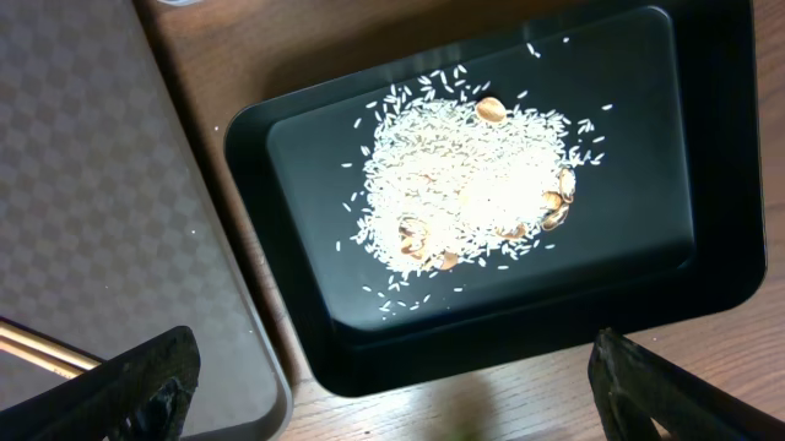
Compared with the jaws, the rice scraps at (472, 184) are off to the right.
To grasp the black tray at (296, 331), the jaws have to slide left.
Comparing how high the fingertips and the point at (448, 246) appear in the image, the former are lower.
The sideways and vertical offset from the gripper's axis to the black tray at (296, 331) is 56 mm to the left and 88 mm down.
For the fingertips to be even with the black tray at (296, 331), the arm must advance 115 mm.
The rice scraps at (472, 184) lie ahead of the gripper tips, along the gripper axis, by 163 mm.
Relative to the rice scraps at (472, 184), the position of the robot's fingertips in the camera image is lower.
